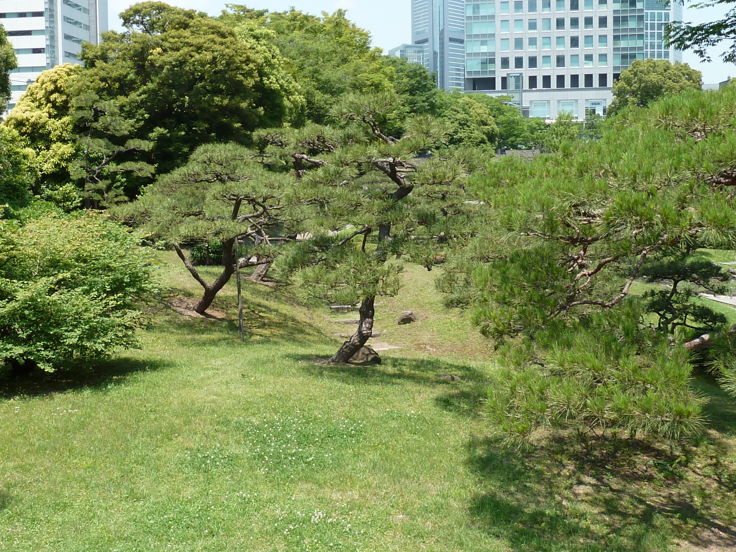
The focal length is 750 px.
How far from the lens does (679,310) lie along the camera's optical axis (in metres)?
11.7

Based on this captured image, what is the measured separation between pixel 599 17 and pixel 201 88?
54.3 m

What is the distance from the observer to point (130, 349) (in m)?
13.0

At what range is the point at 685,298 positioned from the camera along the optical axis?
38.7ft

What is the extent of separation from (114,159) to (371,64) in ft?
70.1

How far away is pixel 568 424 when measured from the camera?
6.38 meters

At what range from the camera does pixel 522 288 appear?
6124 mm

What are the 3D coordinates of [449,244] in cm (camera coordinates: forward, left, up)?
(1160, -121, 50)

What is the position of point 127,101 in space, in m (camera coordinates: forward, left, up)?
(22.47, 7.44, 5.42)

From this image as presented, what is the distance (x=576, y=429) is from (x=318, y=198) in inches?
226

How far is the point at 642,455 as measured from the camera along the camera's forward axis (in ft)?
31.5

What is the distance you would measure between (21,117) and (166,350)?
45.5 ft

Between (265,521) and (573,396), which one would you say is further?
(265,521)

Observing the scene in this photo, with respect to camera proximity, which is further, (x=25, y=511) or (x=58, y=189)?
(x=58, y=189)

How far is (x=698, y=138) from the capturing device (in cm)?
536

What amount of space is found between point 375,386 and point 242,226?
4.33m

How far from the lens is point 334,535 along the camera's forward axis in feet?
22.7

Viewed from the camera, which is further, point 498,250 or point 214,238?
point 214,238

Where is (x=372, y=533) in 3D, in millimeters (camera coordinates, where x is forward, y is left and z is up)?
(7058, -15, -2315)

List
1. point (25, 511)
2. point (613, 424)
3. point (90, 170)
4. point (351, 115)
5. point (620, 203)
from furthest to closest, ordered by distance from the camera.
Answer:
point (90, 170) > point (351, 115) > point (25, 511) > point (613, 424) > point (620, 203)

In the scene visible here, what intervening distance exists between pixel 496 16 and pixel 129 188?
52456 millimetres

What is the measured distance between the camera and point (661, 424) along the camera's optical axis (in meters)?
5.00

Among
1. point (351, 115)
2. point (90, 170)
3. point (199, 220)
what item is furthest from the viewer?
point (90, 170)
